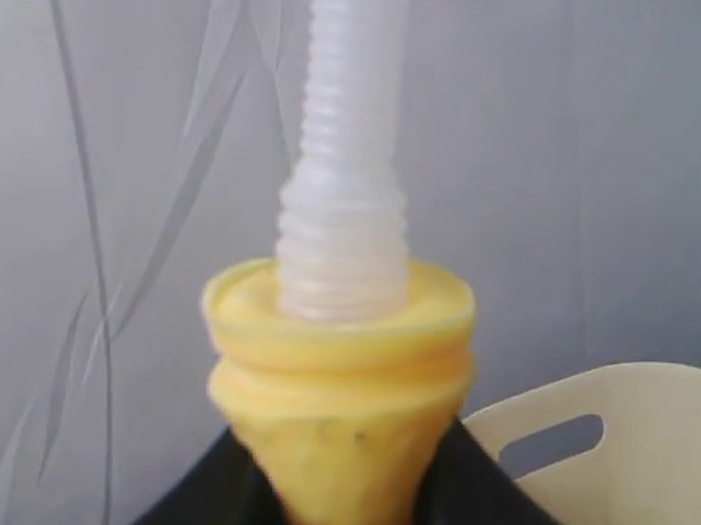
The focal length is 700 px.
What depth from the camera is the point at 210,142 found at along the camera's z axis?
468 millimetres

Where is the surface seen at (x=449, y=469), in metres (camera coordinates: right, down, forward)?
(0.012, 0.025, 0.087)

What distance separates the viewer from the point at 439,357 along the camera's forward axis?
0.09m

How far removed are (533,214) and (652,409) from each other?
19.6 centimetres

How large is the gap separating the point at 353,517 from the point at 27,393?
17.15 inches

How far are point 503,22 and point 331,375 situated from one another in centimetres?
50.0

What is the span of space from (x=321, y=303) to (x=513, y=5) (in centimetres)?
49.8

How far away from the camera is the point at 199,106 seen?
0.46 meters

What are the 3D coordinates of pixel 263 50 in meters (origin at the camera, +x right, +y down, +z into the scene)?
(-0.058, -0.141, 0.467)

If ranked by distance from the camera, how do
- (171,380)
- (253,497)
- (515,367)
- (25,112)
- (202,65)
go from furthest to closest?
(515,367), (171,380), (202,65), (25,112), (253,497)

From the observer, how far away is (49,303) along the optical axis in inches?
17.80

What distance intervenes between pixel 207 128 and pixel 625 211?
0.38m

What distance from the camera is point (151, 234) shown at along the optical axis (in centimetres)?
46.7

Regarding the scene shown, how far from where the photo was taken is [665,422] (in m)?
0.44

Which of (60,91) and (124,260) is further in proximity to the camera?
(124,260)

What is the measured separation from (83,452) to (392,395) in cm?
46.0

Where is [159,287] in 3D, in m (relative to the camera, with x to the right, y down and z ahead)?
(-0.130, 0.017, 0.479)

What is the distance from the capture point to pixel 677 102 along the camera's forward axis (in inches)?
24.23

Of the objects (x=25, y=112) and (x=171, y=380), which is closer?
(x=25, y=112)

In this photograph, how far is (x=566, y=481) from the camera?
451mm

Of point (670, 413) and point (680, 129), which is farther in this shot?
point (680, 129)

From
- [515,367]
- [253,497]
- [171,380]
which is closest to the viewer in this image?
[253,497]

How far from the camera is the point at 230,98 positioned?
46.6 cm
